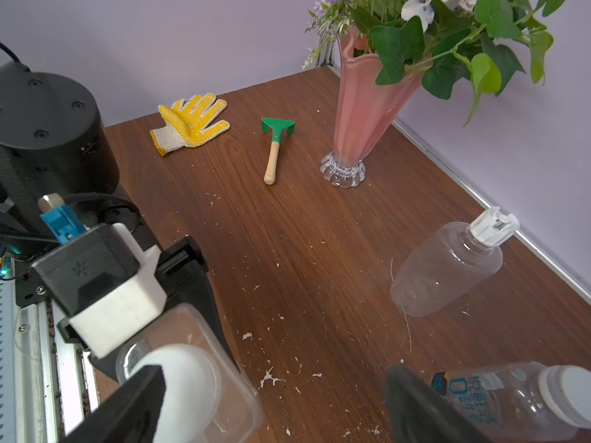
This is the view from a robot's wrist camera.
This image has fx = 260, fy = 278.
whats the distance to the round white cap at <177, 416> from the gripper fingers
1.7 inches

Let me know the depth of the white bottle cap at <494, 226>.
10.4 inches

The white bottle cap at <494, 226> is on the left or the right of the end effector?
Right

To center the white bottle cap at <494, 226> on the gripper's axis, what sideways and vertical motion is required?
Right 9.2 inches, then down 1.0 inches

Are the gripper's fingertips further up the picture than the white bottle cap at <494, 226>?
No

